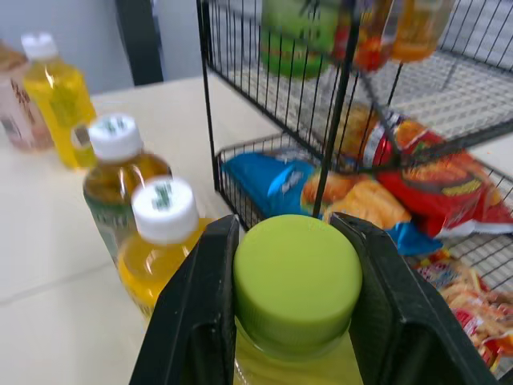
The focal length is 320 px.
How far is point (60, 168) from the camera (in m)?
0.412
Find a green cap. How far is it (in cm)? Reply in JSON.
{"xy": [295, 277], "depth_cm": 7.1}
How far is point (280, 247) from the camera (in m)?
0.077
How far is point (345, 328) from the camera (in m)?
0.072
